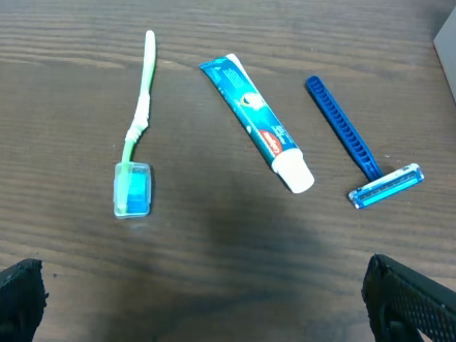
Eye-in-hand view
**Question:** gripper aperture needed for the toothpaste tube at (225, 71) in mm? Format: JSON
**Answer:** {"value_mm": 23}

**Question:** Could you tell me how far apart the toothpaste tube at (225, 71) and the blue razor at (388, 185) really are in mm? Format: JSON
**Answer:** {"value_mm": 143}

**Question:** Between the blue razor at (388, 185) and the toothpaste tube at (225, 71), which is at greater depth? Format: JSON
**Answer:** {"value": "toothpaste tube"}

